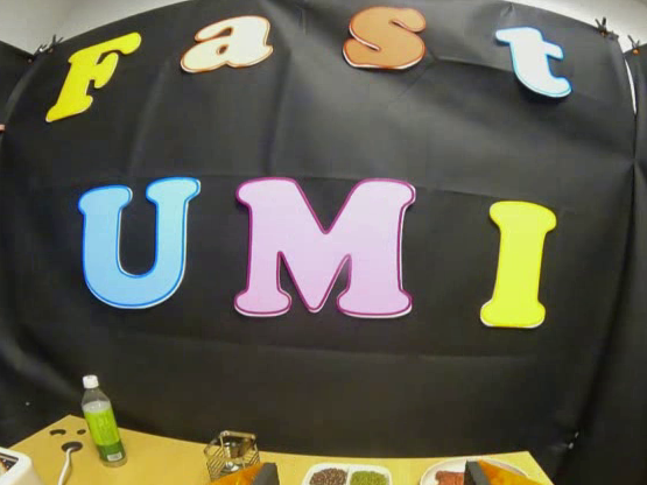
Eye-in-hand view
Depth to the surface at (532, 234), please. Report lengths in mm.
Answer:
740 mm
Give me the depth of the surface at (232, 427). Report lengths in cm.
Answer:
73.5 cm
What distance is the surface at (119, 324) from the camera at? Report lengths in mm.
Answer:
786 mm
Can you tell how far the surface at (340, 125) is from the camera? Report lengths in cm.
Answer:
79.5 cm
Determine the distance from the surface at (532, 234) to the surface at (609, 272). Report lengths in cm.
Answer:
23.9 cm
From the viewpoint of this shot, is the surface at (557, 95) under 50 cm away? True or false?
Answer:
False
